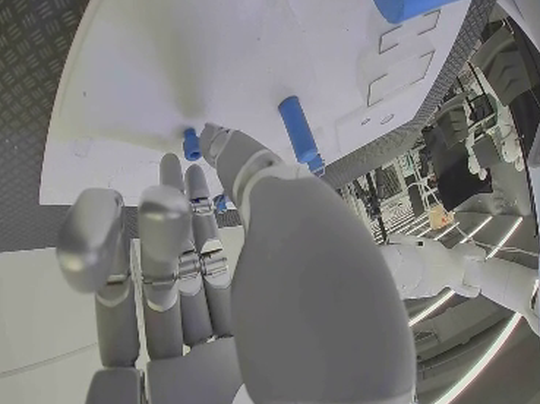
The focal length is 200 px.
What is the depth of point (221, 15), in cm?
7.1
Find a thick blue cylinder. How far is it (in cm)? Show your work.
Pixel: (294, 120)
Endpoints: (287, 100), (309, 160)
Span in pixels = √((309 - 287)² + (160 - 100)²) = 64 px
Actual span ≈ 3.9 cm
Distance from the camera = focal length × actual span / span in pixels = 200 × 3.9 / 64 = 12.2 cm
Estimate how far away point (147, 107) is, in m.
0.102
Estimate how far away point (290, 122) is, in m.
0.129
